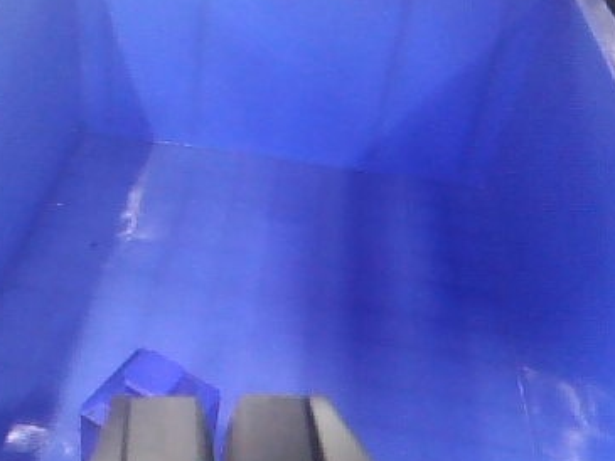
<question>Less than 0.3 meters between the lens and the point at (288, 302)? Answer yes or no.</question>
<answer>no</answer>
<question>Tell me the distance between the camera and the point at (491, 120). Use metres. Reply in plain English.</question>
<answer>That's 0.62 meters.</answer>
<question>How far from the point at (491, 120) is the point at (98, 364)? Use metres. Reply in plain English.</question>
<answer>approx 0.34 meters</answer>
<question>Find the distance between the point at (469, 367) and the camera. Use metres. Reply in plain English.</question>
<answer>Looks like 0.50 meters.</answer>
